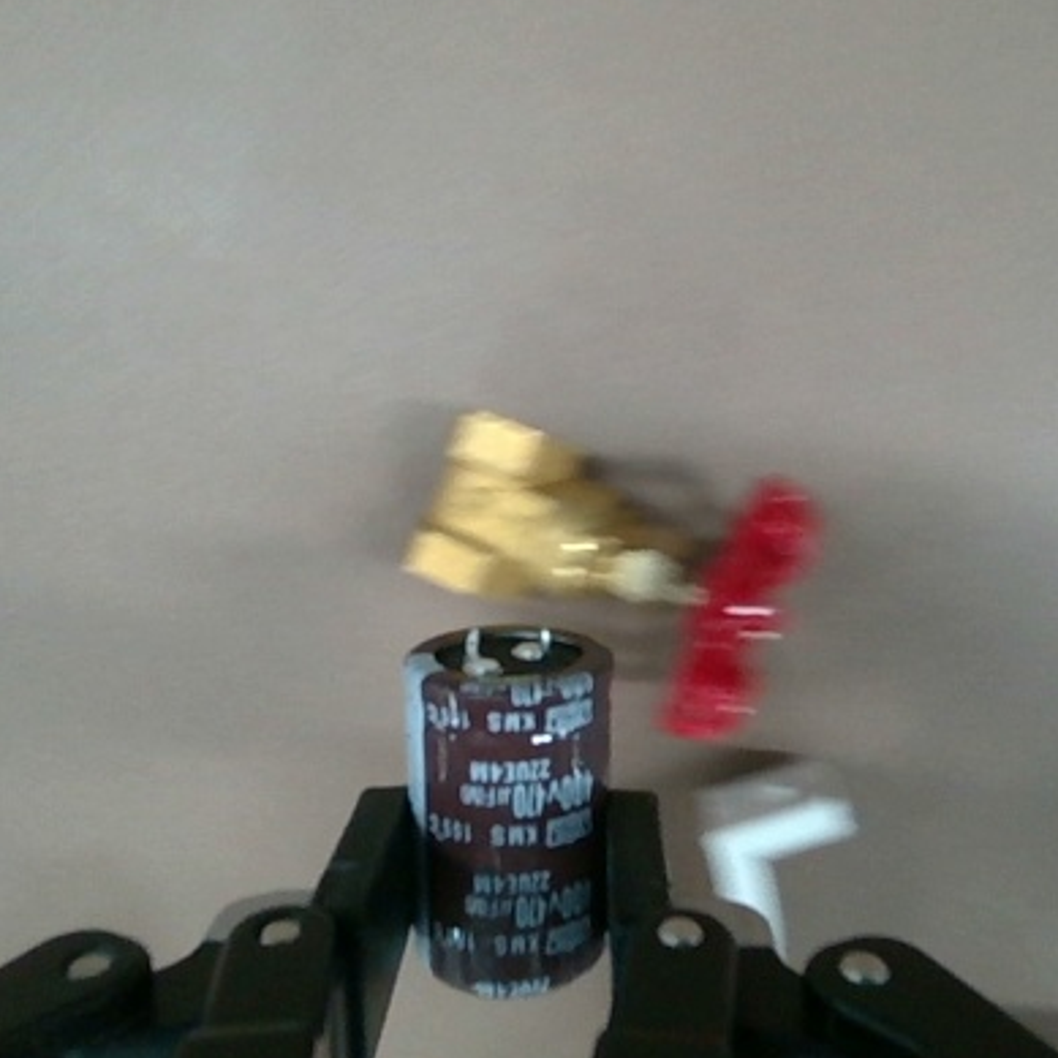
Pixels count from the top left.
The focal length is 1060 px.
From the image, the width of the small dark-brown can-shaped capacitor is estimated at 2.7 centimetres.
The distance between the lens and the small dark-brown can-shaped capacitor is 14.4 centimetres.
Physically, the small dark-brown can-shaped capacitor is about 5.2 centimetres in length.
